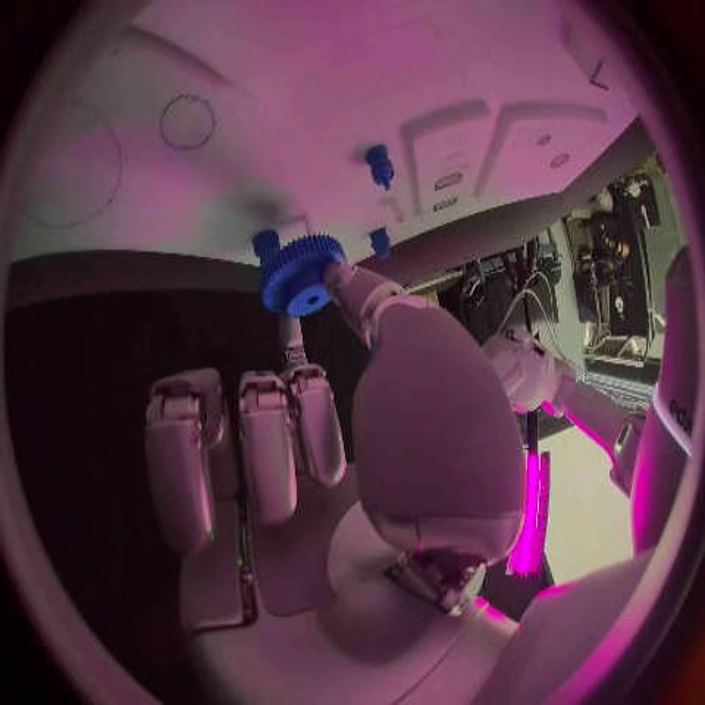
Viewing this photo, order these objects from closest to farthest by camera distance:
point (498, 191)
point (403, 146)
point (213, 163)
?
1. point (213, 163)
2. point (403, 146)
3. point (498, 191)

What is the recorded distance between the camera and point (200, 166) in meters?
0.064

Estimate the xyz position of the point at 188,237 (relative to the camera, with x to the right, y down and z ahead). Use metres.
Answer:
(-0.110, -0.064, 0.103)

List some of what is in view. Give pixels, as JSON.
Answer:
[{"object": "board", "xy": [294, 103]}]

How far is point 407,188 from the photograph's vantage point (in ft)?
0.451

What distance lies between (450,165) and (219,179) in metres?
0.151

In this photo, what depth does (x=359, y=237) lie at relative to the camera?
20.8cm

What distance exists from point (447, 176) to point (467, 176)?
2.4cm

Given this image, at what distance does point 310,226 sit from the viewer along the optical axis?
15.8 centimetres

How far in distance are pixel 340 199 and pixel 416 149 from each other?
6.4 centimetres

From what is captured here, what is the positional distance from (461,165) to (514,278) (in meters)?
0.708

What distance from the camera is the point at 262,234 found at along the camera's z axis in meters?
0.139

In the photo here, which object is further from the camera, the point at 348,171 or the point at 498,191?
the point at 498,191

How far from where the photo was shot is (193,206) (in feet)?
0.271

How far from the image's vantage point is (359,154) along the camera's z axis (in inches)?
3.82

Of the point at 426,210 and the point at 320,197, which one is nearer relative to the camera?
the point at 320,197

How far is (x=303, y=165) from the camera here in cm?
9.3

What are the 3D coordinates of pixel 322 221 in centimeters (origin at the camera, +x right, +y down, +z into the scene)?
(-2.1, -9.1, 15.7)
